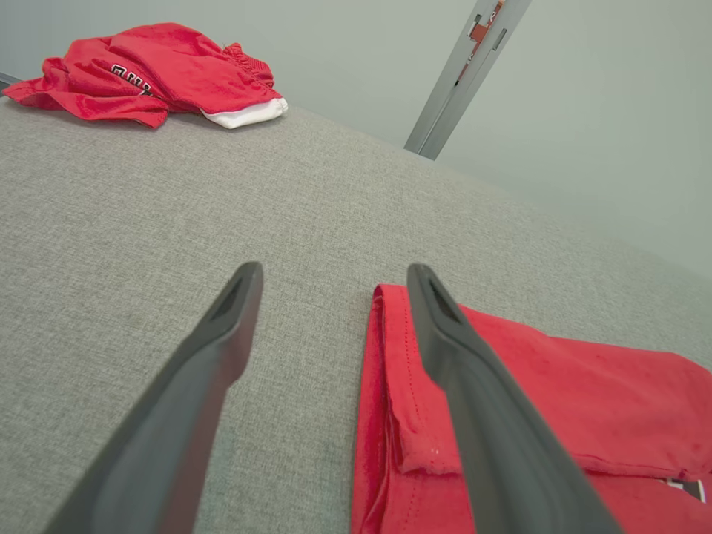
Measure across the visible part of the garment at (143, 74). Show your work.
Actual size ≈ 23.2 cm
Edges: (44, 74), (271, 76)
Size in pixels = √((271 − 44)² + (76 − 74)²) = 227 px
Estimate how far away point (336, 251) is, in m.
0.249
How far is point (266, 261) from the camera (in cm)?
22.4
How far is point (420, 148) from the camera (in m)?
0.743
